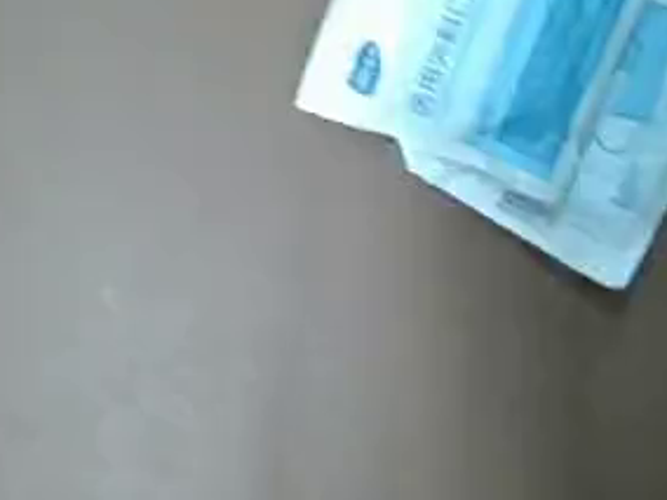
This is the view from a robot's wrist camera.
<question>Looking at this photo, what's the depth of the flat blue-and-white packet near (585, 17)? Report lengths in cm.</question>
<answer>46.8 centimetres.</answer>
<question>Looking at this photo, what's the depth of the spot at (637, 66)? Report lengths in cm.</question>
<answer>47.9 centimetres.</answer>
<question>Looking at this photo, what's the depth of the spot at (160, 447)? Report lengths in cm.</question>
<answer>52.9 centimetres.</answer>
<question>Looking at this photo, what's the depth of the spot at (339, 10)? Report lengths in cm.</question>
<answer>48.5 centimetres.</answer>
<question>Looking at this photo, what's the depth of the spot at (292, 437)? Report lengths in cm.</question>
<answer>52.8 centimetres.</answer>
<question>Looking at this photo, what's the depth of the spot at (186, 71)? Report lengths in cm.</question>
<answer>49.8 centimetres.</answer>
